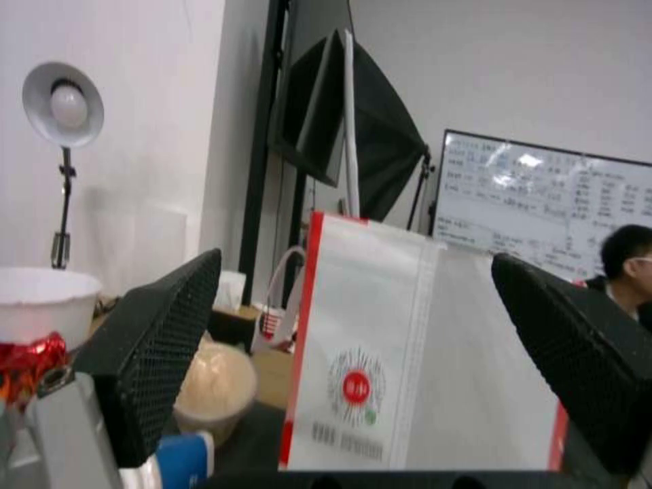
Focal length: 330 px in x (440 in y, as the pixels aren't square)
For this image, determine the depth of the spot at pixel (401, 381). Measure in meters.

about 0.242 m

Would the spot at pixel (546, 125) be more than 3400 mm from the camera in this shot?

no

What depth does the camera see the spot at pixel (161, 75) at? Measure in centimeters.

about 87.6 cm

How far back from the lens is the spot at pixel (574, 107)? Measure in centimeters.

about 228.1 cm

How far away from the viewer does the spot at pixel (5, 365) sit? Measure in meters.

about 0.496 m

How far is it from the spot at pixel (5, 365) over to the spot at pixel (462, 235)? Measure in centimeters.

about 240.4 cm

